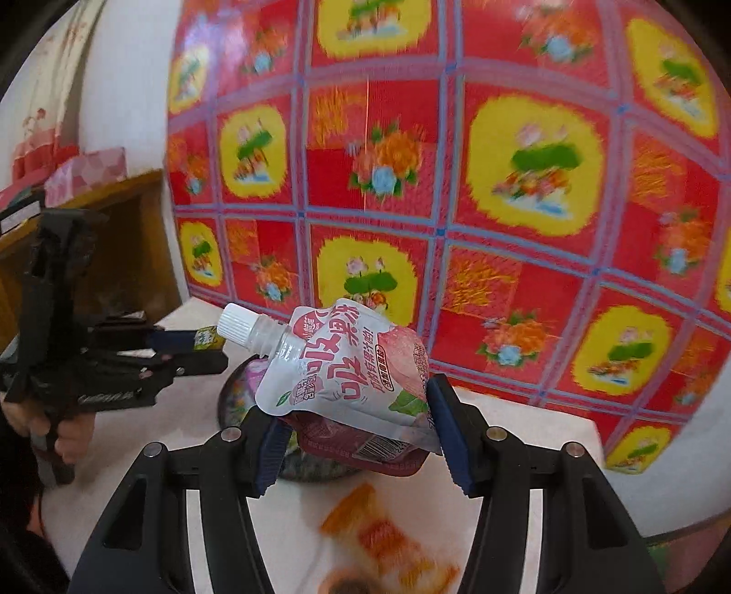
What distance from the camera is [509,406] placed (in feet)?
0.83

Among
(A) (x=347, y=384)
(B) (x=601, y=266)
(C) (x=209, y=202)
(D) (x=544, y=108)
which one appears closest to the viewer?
(A) (x=347, y=384)

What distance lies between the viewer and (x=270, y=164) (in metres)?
0.27

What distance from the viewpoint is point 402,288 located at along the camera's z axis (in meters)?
0.28

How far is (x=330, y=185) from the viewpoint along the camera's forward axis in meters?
0.26

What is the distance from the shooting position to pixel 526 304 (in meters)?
0.23

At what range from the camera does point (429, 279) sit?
26.0cm

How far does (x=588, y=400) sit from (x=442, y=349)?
0.19 metres

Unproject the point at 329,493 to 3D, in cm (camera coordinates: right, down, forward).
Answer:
(-2.8, 14.3, 17.8)

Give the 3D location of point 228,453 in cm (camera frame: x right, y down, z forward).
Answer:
(-3.8, 4.0, 6.2)

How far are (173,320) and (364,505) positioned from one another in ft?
1.26

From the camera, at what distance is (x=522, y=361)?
253 millimetres

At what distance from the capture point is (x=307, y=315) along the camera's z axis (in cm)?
11.3

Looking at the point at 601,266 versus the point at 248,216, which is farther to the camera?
the point at 248,216

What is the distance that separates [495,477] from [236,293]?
16.42 inches

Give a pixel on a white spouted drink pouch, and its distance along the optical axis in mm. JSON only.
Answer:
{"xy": [347, 366], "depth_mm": 88}

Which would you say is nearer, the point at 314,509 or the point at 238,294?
the point at 314,509

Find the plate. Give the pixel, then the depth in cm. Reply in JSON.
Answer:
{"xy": [233, 395], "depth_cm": 23.7}

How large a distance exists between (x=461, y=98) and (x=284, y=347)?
22.0 cm
